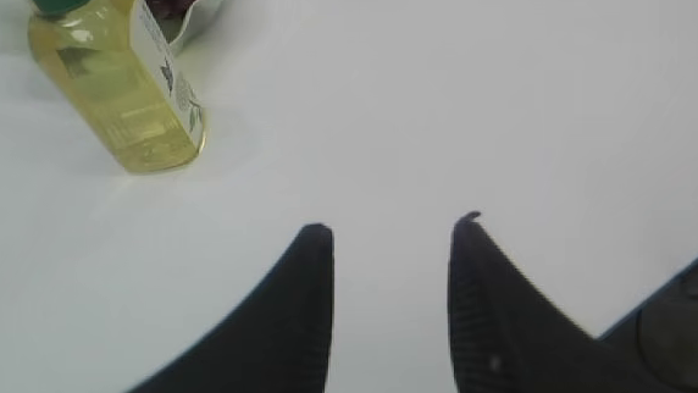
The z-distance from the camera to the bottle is 34.1 cm.
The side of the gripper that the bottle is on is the left.
